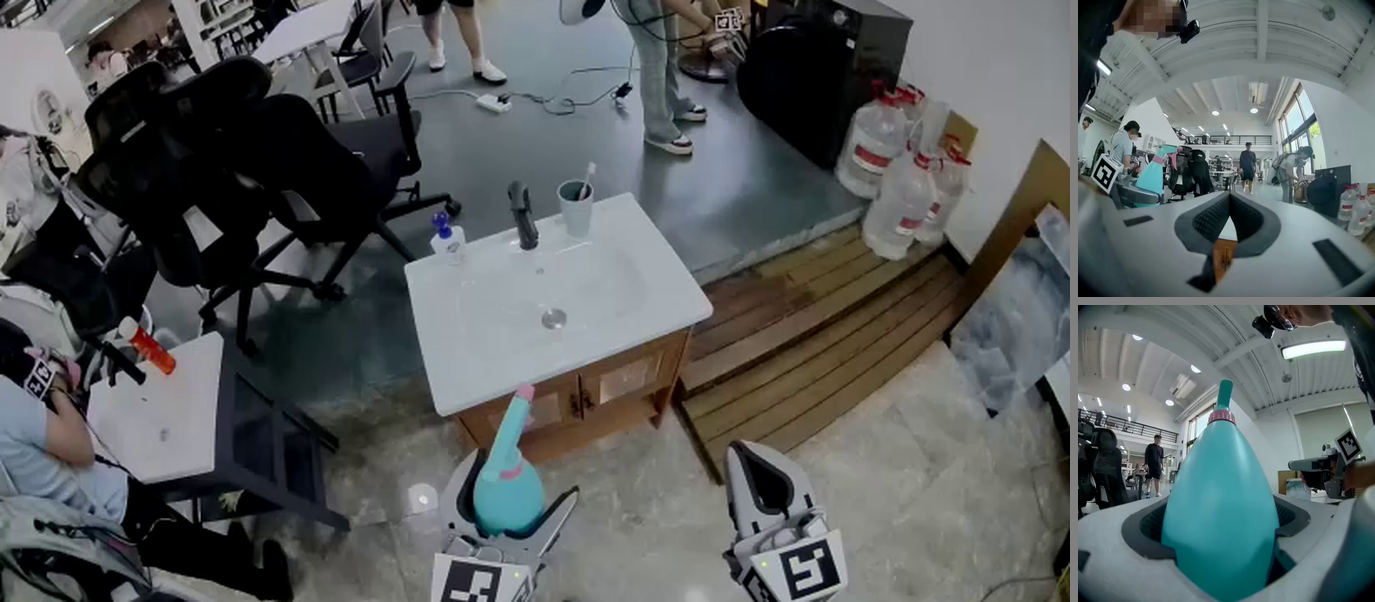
Q1. Along the viewing direction, how far away is the surface at (1205, 380)?
A1. Approx. 365 cm.

Q2. Taking depth into account, what's the distance between the surface at (1287, 414) and the surface at (1191, 400)?
A2. Approx. 528 cm.

Q3. Estimate depth: the surface at (1189, 402).
A3. Approx. 496 cm.

Q4. which is nearer, the surface at (1271, 473) or the surface at (1191, 400)
A4. The surface at (1271, 473).

Q5. Not the pixel distance, the real one: how far is the surface at (1271, 473) from the surface at (1189, 402)?
A5. Approx. 603 cm.

Q6. In this picture, how far from the camera is the surface at (1145, 407)?
A6. Approx. 382 cm.

Q7. Based on this photo, what's the distance between the surface at (1298, 433) and the surface at (1205, 380)?
A7. Approx. 469 cm.

